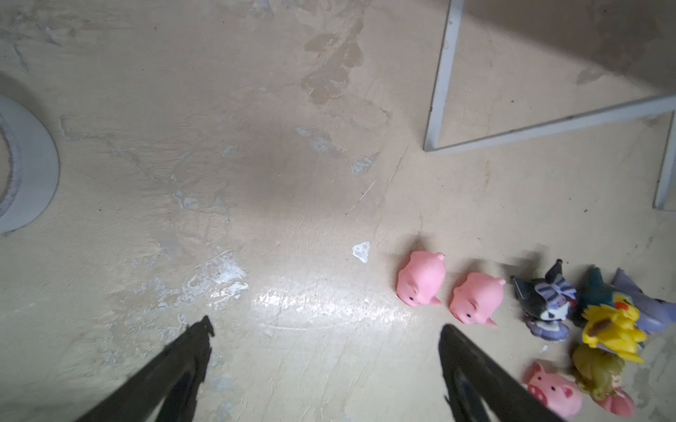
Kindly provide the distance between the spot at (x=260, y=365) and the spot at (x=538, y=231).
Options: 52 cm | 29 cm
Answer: 29 cm
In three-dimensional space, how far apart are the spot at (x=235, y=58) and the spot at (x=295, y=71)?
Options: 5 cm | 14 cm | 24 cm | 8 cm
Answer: 5 cm
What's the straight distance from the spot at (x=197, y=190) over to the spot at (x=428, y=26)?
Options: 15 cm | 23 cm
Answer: 23 cm
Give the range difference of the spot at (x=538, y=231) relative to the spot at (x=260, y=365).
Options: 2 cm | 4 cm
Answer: 4 cm
